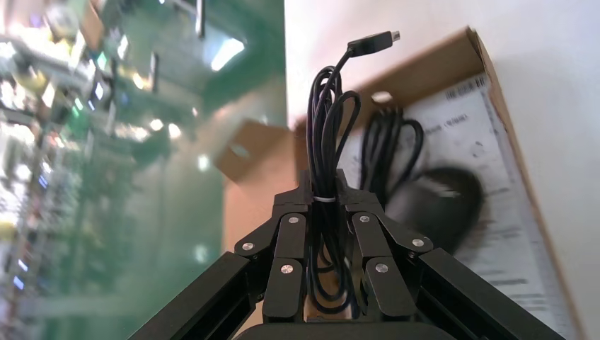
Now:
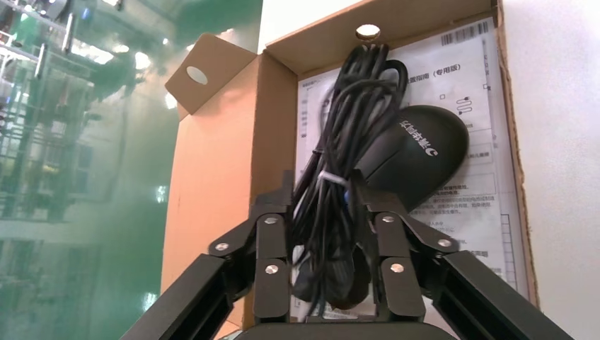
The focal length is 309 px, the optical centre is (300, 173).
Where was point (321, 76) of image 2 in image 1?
[346, 140]
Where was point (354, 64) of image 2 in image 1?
[374, 126]
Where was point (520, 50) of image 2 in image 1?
[515, 97]
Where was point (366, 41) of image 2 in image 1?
[381, 105]
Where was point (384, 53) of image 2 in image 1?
[400, 115]
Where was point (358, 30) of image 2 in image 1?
[373, 97]
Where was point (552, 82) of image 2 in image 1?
[549, 121]
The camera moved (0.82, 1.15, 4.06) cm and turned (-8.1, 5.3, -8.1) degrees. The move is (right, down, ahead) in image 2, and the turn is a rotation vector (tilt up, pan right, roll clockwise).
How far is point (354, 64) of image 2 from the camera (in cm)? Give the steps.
Match in image 1: (374, 126)
Lens distortion: small
With the camera's turn undone = (374, 126) rotated by (8.1, -5.3, 8.1) degrees = (355, 91)
Disparity in y = 91 - 64 = 27 px
Pixels from centre = 91 - 173 = -82 px
Depth = (focal length * move down - pixels from centre * move ahead) / disparity = (309 * 1.15 - (-82) * 4.06) / 27 = (355.35 - (-332.92)) / 27 = 688.27 / 27 = 25.5 cm
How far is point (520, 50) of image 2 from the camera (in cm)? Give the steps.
Match in image 1: (515, 97)
Lens distortion: small
With the camera's turn undone = (515, 97) rotated by (8.1, -5.3, 8.1) degrees = (493, 84)
Disparity in y = 84 - 50 = 34 px
Pixels from centre = 84 - 173 = -89 px
Depth = (focal length * move down - pixels from centre * move ahead) / disparity = (309 * 1.15 - (-89) * 4.06) / 34 = (355.35 - (-361.34)) / 34 = 716.69 / 34 = 21.1 cm
